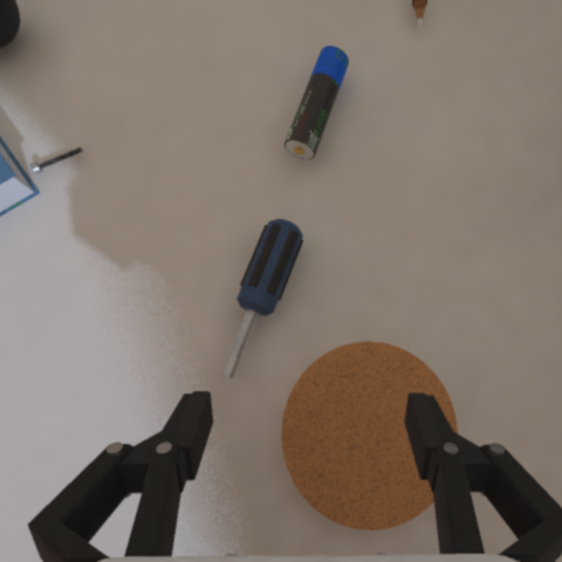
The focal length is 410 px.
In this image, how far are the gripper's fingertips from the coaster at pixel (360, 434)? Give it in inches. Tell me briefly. Estimated at 2.1 in.
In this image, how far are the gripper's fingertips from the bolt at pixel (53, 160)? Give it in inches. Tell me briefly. Estimated at 7.5 in.
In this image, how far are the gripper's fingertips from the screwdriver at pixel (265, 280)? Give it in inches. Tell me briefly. Estimated at 2.6 in.
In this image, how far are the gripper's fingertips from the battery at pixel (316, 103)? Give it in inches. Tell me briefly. Estimated at 6.4 in.
